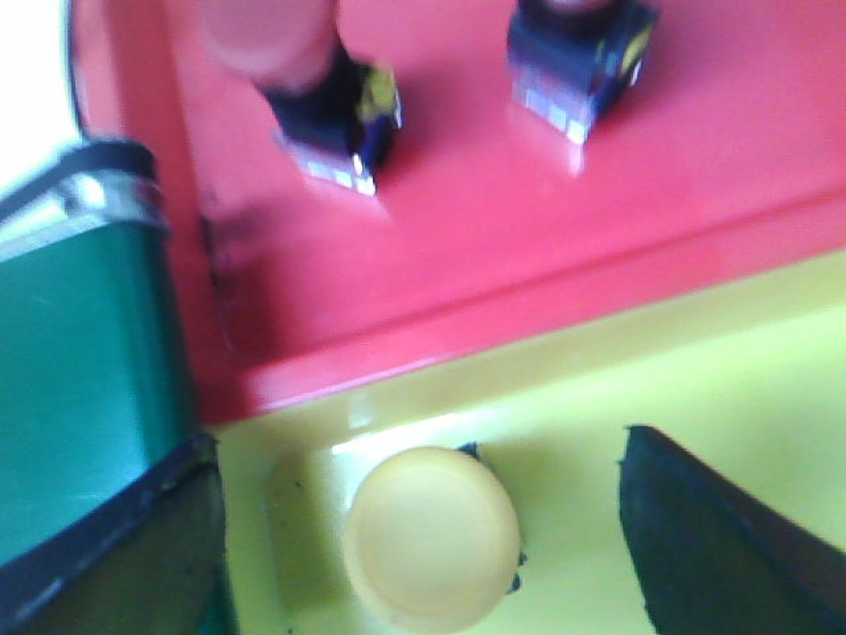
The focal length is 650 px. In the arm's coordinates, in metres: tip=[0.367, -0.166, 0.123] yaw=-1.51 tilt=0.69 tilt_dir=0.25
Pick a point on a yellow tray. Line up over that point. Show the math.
Yellow tray: pixel (732, 367)
Where the gripper would land: (454, 486)
Gap right in the picture ~ 0.081 m
Gap up in the picture ~ 0.038 m
Picture right, in the arm's axes = (cos(yaw), sin(yaw)) = (cos(-1.51), sin(-1.51)) = (0.061, -0.998)
Picture up, in the arm's axes = (-sin(yaw), cos(yaw)) = (0.998, 0.061)
Move = gap right * picture right + gap up * picture up = 0.081 * (0.061, -0.998) + 0.038 * (0.998, 0.061) = (0.043, -0.079) m
Target = tip + move = (0.367, -0.166) + (0.043, -0.079) = (0.410, -0.245) m
Distance to move = sqrt(0.043**2 + (-0.079)**2) = 0.090 m
Lined up before the move (within 0.02 m)? 0.090 >= 0.02, so no
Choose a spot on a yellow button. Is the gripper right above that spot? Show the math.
Yellow button: pixel (430, 528)
Where the gripper would land: (454, 486)
Gap right in the picture ~ -0.005 m
Gap up in the picture ~ -0.008 m
Picture right, in the arm's axes = (cos(yaw), sin(yaw)) = (cos(-1.51), sin(-1.51)) = (0.061, -0.998)
Picture up, in the arm's axes = (-sin(yaw), cos(yaw)) = (0.998, 0.061)
Move = gap right * picture right + gap up * picture up = -0.005 * (0.061, -0.998) + (-0.008) * (0.998, 0.061) = (-0.008, 0.005) m
Target = tip + move = (0.367, -0.166) + (-0.008, 0.005) = (0.359, -0.161) m
Distance to move = sqrt((-0.008)**2 + 0.005**2) = 0.009 m
Lined up (within 0.02 m)? 0.009 < 0.02, so yes
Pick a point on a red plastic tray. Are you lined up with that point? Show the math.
Red plastic tray: pixel (319, 290)
Where the gripper would land: (454, 486)
Gap right in the picture ~ -0.056 m
Gap up in the picture ~ 0.073 m
Picture right, in the arm's axes = (cos(yaw), sin(yaw)) = (cos(-1.51), sin(-1.51)) = (0.061, -0.998)
Picture up, in the arm's axes = (-sin(yaw), cos(yaw)) = (0.998, 0.061)
Move = gap right * picture right + gap up * picture up = -0.056 * (0.061, -0.998) + 0.073 * (0.998, 0.061) = (0.069, 0.060) m
Target = tip + move = (0.367, -0.166) + (0.069, 0.060) = (0.436, -0.106) m
Distance to move = sqrt(0.069**2 + 0.060**2) = 0.091 m
Lined up (within 0.02 m)? 0.091 >= 0.02, so no
